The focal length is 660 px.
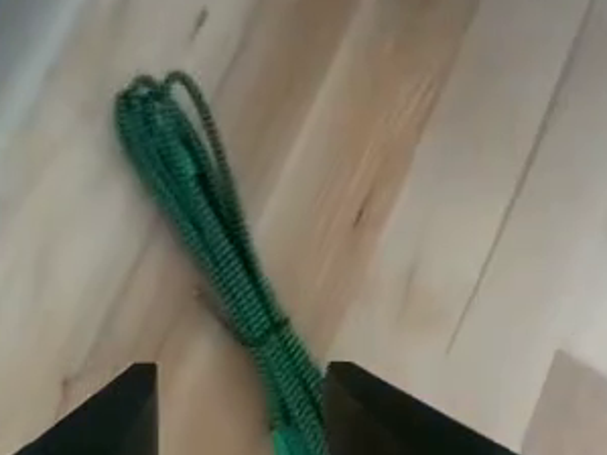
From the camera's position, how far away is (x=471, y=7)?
0.282 metres

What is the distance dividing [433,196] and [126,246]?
0.119m

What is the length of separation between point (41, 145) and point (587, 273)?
0.719ft

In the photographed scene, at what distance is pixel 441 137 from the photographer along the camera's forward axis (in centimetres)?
26.9

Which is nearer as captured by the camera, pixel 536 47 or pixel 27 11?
pixel 27 11

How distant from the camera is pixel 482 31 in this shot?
0.282 metres

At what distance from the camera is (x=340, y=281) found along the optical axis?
24.6 cm

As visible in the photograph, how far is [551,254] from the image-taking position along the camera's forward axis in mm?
282

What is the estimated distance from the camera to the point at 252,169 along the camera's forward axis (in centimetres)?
23.8

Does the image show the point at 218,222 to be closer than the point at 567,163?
Yes

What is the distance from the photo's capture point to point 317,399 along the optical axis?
0.226m

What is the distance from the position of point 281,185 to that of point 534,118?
113 mm

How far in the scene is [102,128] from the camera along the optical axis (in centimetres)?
21.9

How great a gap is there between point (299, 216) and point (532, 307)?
103 mm

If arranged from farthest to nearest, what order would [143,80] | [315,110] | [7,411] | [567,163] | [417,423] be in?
[567,163] > [315,110] > [143,80] > [7,411] > [417,423]

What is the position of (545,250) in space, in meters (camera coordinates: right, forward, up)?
(0.094, 0.281, -0.010)

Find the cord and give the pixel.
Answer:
(226, 273)

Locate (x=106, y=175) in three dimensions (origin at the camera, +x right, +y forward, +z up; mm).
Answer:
(-67, 218, 18)
